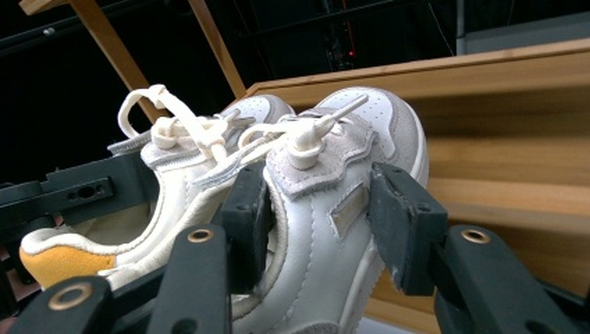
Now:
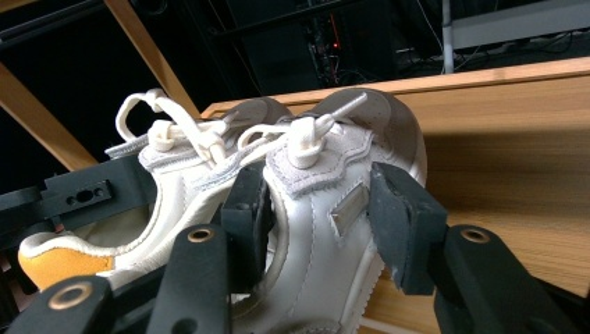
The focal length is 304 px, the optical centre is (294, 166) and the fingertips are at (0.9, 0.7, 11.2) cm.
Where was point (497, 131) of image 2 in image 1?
[503, 91]
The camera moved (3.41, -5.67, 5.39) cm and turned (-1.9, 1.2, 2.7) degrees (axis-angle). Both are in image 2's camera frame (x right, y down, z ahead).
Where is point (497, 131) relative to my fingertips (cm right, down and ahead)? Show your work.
Match in image 1: (503, 91)
Lens distortion: small
With the camera's turn undone = (503, 91) rotated by (1.9, -1.2, -2.7) degrees = (492, 72)
Disparity in y = 72 - 131 = -59 px
Pixels from centre = 72 - 166 = -94 px
Depth = (focal length * move down - pixels from centre * move ahead) / disparity = (304 * (-5.67) - (-94) * 5.39) / (-59) = (-1723.68 - (-506.66)) / (-59) = -1217.02 / (-59) = 20.6 cm
Right of the camera = (x - centre x) * depth / focal length = (497 - 294) * 20.6 / 304 = 13.8 cm
Down from the camera = (y - centre y) * depth / focal length = (131 - 166) * 20.6 / 304 = -2.4 cm
Offset = (right, down, depth) - fingertips = (13.8, -2.4, 20.6) - (0.9, 0.7, 11.2) = (12.9, -3.1, 9.4) cm
Between the fingers? no
